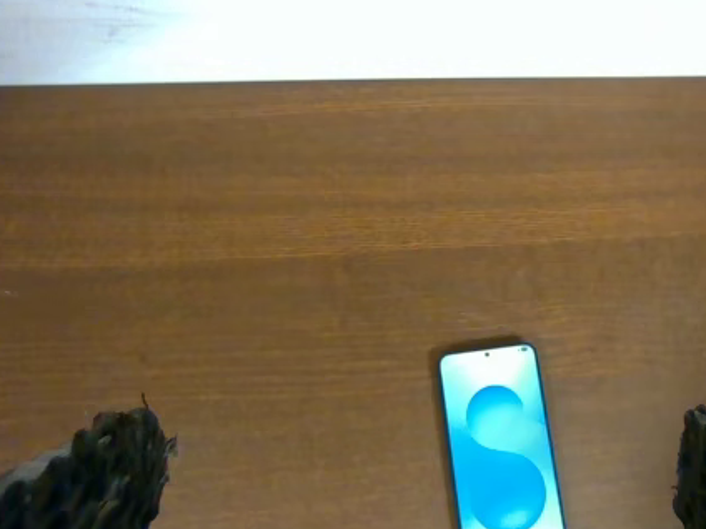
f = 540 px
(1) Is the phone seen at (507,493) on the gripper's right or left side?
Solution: Right
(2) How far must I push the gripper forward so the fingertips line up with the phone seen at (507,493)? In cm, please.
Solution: About 19.9cm
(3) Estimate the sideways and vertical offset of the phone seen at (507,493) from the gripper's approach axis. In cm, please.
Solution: 5.3cm right / 25.2cm down
